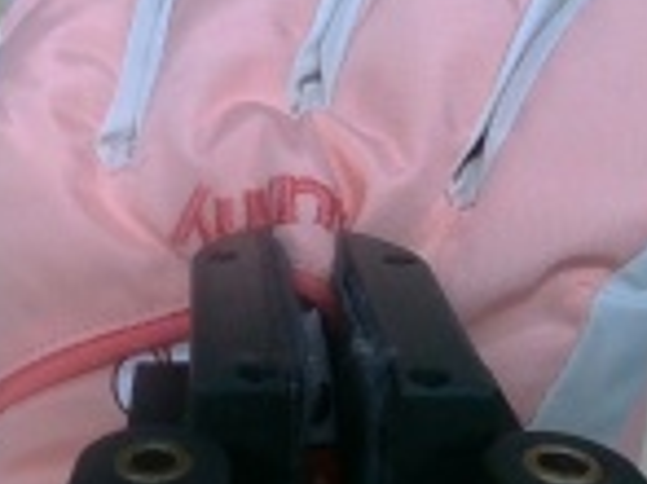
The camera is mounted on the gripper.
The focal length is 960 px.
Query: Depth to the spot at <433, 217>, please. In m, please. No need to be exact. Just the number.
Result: 0.13
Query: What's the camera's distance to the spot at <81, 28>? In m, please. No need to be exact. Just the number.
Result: 0.14
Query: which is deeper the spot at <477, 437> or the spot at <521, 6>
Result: spot at <521, 6>
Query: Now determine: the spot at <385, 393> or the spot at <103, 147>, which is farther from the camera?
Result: spot at <103, 147>
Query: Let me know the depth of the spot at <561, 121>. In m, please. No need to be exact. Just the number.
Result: 0.12
